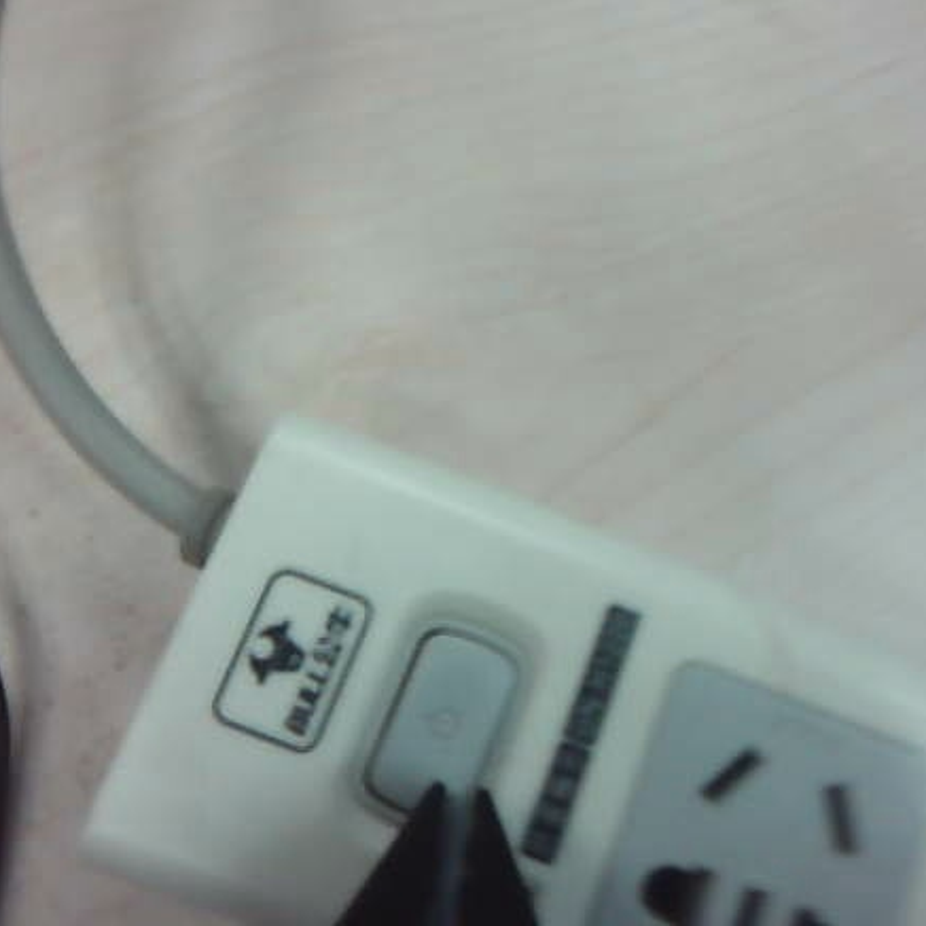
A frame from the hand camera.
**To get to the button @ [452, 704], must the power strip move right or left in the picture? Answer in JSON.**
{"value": "left"}

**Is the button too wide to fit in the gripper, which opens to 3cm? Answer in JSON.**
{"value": false}

